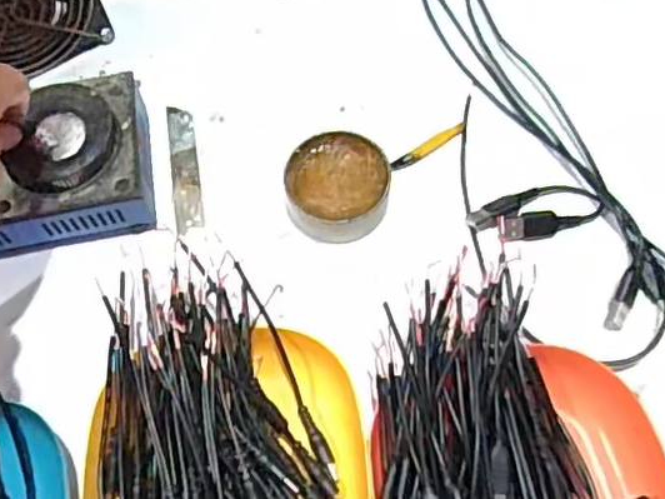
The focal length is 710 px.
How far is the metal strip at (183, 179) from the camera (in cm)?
47.0
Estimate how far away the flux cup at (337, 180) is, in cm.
44.0
